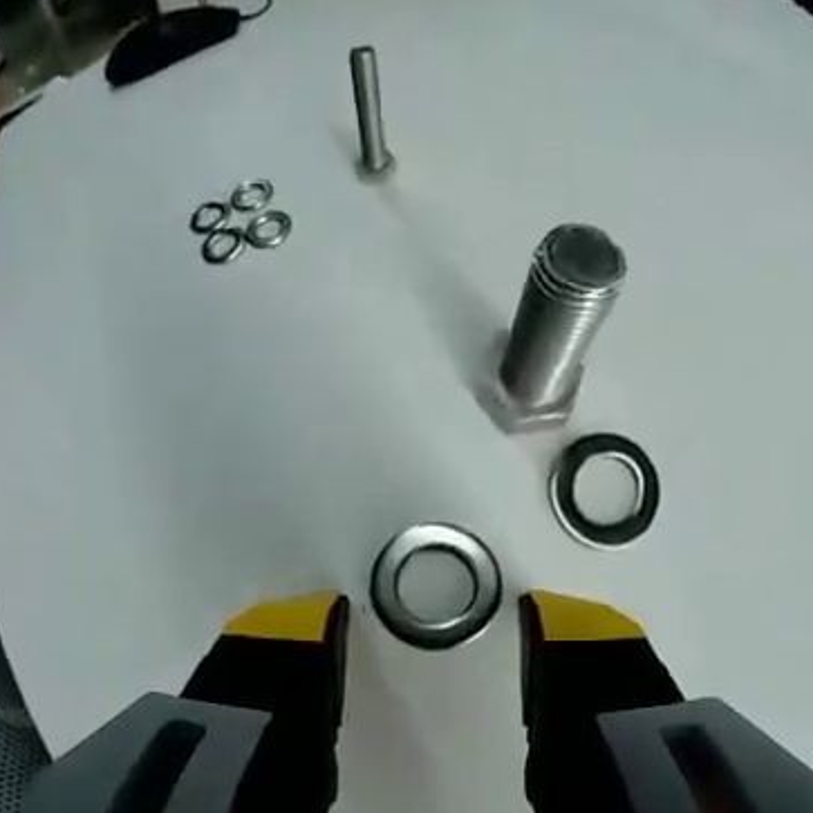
farther one between the thick threaded stud @ [556, 328] and the dark washer @ [605, 489]:
dark washer
width of the thick threaded stud @ [556, 328] in scene (inches):
0.7
dist the dark washer @ [605, 489] to the white table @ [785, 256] (inches):
6.1
lens-to-large silver washer @ [440, 587] distance (inches):
4.9
the large silver washer @ [440, 587] → the thin stud @ [370, 108] length (inches):
6.5
